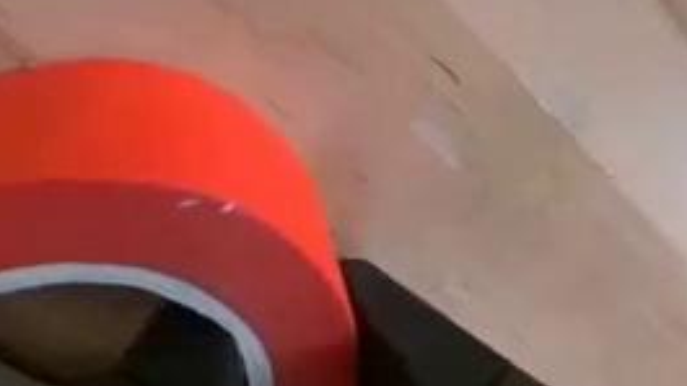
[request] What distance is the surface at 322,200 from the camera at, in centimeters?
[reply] 11.0 cm, roughly.
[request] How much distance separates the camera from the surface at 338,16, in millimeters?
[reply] 96 mm.
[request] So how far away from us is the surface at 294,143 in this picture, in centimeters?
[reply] Around 10.5 cm.
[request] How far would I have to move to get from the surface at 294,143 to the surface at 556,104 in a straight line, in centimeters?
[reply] Straight line: 3.2 cm.
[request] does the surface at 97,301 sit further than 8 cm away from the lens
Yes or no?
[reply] Yes.
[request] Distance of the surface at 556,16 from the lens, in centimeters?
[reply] Around 10.1 cm.
